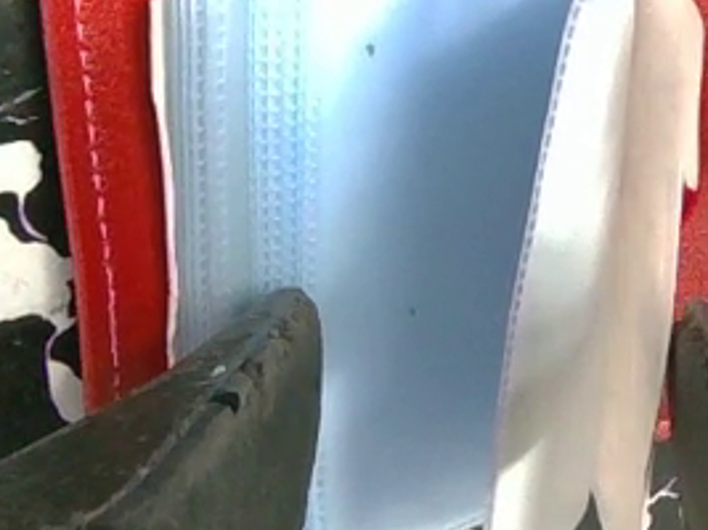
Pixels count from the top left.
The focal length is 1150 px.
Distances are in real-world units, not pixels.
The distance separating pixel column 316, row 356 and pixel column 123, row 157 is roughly 33 millimetres.
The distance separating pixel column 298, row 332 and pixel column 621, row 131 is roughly 46 millimetres.
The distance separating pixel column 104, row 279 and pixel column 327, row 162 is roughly 30 millimetres.
